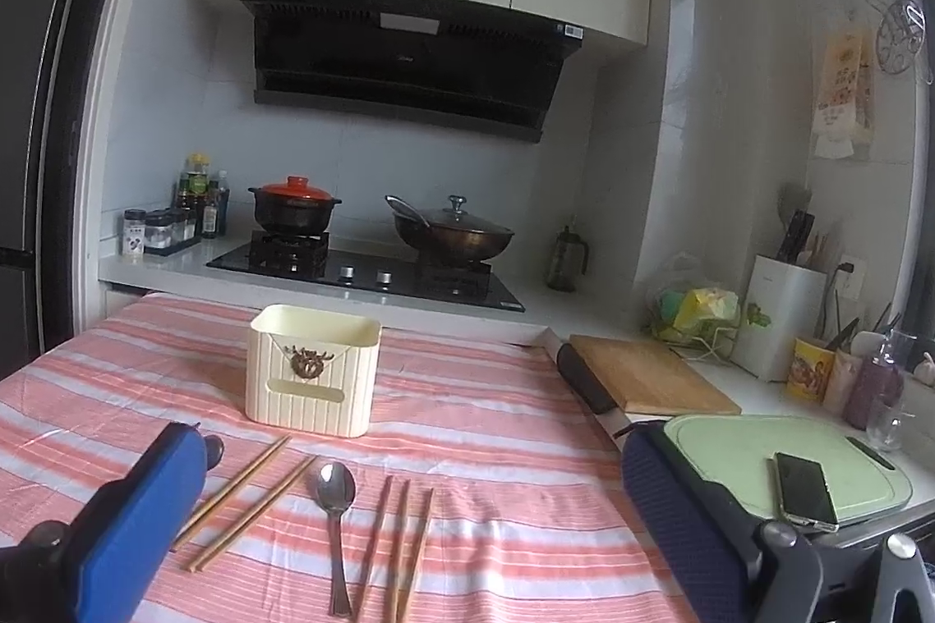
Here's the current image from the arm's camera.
### the cream utensil holder near (313, 362) how wide
Tell me briefly.
About 15.5 centimetres across.

### Camera distance of the wooden board near (647, 377)? Tell me briefly.
Close to 74.2 centimetres.

### quick check: the metal spoon near (336, 488) or the cream utensil holder near (313, 362) closer to cam? Tell me briefly.
Going with the metal spoon.

### Estimate the distance between the camera and the green cutting board near (729, 451). Answer in a sentence.
I'd say 50.9 centimetres.

